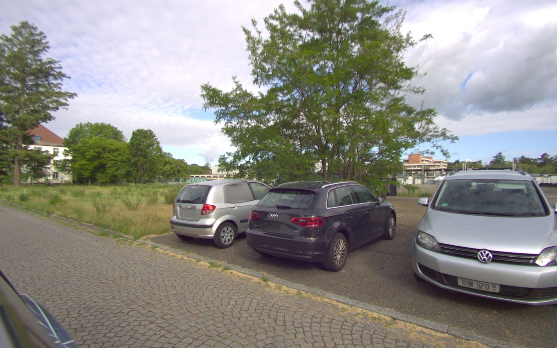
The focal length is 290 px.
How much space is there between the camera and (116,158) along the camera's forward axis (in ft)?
194

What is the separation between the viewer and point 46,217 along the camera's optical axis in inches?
496

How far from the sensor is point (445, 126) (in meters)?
14.5

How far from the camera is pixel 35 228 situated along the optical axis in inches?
364

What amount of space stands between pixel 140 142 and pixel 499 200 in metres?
58.4

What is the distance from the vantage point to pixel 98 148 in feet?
206

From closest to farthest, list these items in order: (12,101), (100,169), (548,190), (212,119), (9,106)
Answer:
1. (548,190)
2. (212,119)
3. (9,106)
4. (12,101)
5. (100,169)

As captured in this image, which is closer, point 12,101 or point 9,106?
point 9,106

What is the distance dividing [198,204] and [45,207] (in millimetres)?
13148

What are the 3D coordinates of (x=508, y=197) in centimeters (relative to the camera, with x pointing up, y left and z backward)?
(-40, -390, -482)

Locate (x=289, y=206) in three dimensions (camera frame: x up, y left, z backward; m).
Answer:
(-0.53, -0.24, -4.71)

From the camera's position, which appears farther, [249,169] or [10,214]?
[10,214]

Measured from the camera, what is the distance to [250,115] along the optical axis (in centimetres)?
1086

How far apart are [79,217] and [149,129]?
170 ft

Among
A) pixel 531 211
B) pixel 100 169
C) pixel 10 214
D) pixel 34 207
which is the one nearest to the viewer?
pixel 531 211

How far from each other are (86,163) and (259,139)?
219 feet

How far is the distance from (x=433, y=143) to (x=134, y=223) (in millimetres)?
14027

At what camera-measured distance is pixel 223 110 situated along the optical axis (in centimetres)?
1105

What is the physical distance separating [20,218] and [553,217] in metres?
15.8

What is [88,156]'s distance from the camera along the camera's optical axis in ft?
215

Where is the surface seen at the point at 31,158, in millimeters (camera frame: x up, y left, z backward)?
(2393, 41928, -49988)

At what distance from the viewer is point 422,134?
14.4 m

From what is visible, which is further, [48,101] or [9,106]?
[48,101]
